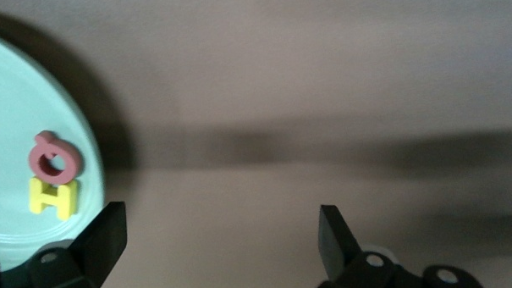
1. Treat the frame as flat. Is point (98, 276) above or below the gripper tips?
Below
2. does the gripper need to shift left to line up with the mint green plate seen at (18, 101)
Yes
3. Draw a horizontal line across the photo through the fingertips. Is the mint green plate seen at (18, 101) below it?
No
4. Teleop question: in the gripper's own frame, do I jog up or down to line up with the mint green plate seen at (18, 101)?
Up
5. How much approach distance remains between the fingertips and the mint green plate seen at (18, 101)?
About 5.5 centimeters
